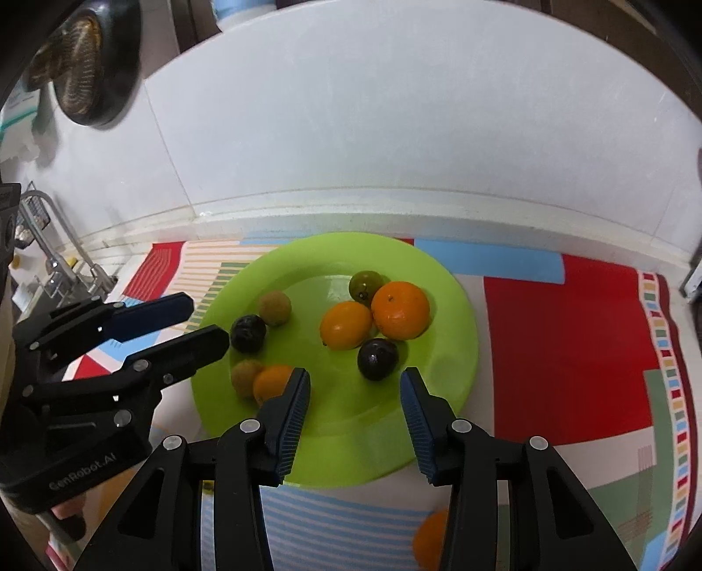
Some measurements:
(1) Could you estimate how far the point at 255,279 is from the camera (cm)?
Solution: 23.9
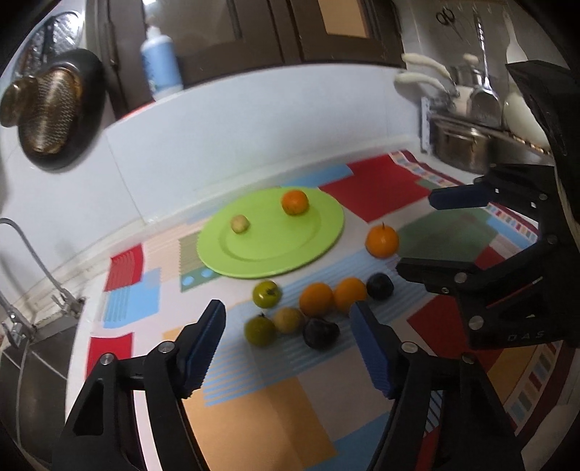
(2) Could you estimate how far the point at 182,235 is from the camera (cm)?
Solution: 36.9
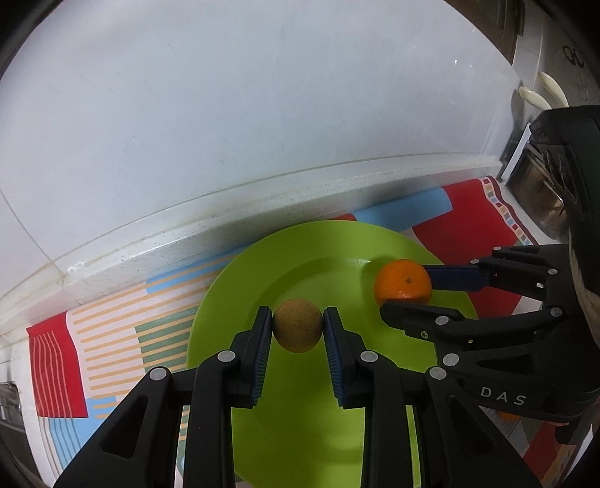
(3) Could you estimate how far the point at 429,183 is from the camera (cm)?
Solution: 24.0
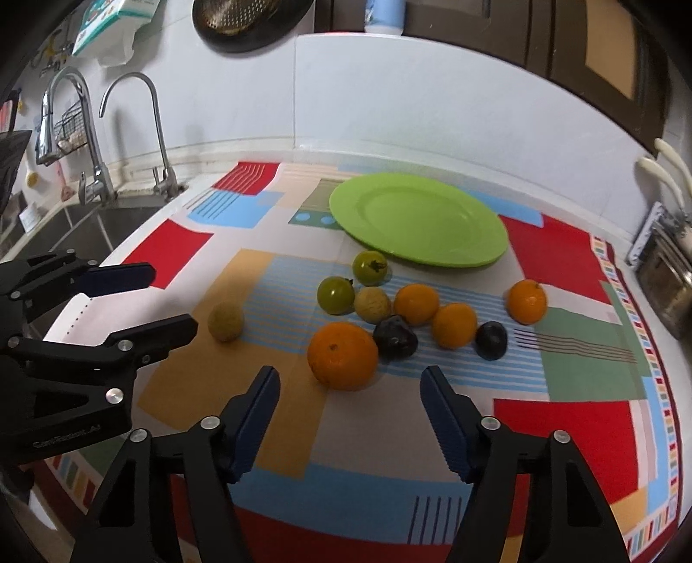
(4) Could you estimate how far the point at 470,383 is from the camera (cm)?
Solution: 16.5
